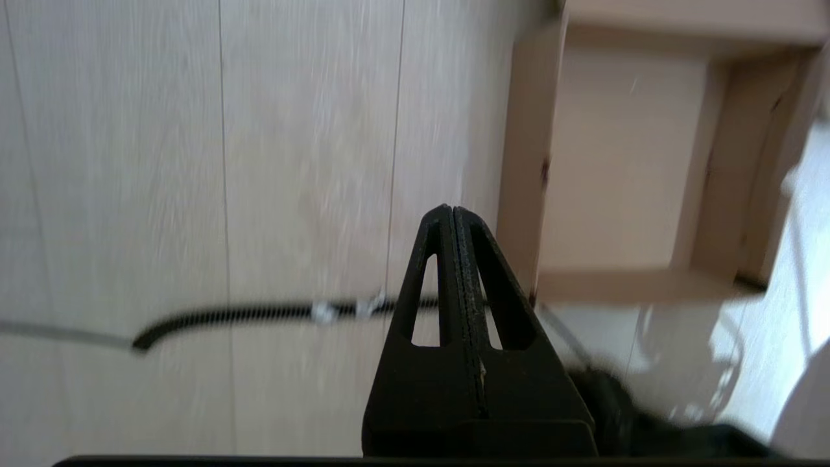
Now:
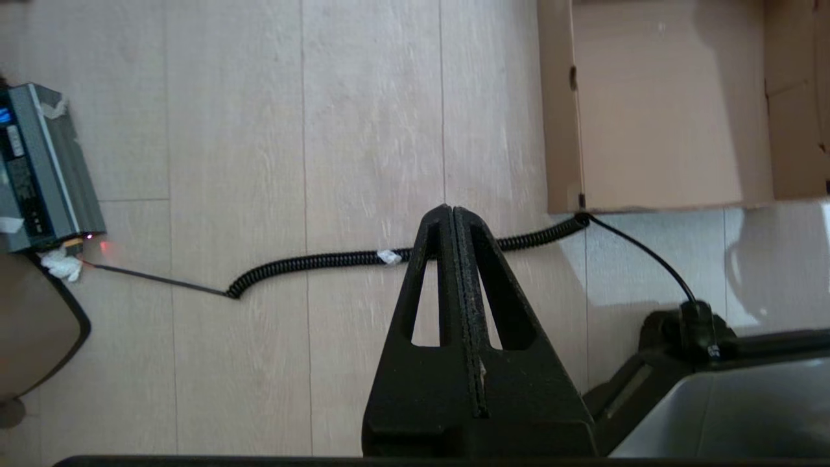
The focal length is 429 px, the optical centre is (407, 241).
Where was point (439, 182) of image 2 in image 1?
[384, 233]
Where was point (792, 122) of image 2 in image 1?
[728, 202]
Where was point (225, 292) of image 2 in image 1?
[131, 341]
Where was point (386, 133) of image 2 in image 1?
[327, 173]
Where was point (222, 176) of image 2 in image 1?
[116, 210]
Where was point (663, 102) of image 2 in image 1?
[622, 165]
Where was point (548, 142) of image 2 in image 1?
[504, 201]
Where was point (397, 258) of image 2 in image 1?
[333, 312]
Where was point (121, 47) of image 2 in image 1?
out of view
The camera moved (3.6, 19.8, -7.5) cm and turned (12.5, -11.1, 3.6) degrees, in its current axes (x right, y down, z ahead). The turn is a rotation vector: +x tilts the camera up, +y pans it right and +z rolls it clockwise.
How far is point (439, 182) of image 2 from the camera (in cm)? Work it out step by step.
Same point in image 1: (384, 233)
Lens distortion: small
With the camera's turn undone = (384, 233) rotated by (-12.5, 11.1, -3.6) degrees = (471, 327)
Disparity in y = 327 - 182 = 145 px
Pixels from centre = 327 - 241 = 86 px
Depth = (focal length * move down - pixels from centre * move ahead) / disparity = (429 * 19.8 - 86 * (-7.5)) / 145 = (8494.2 - (-645)) / 145 = 9139.2 / 145 = 63.0 cm
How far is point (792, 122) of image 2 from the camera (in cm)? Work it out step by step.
Same point in image 1: (728, 202)
Lens distortion: too large to triangulate
Estimated depth: about 57.8 cm
